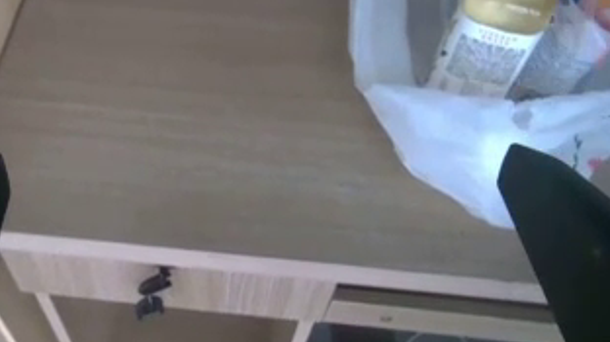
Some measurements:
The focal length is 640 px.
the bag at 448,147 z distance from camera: 480 mm
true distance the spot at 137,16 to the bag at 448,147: 330 mm
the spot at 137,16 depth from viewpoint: 628 mm
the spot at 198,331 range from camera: 1089 mm
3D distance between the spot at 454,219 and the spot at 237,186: 172 mm
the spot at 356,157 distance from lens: 562 mm
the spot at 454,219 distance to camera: 537 mm
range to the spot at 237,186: 524 mm
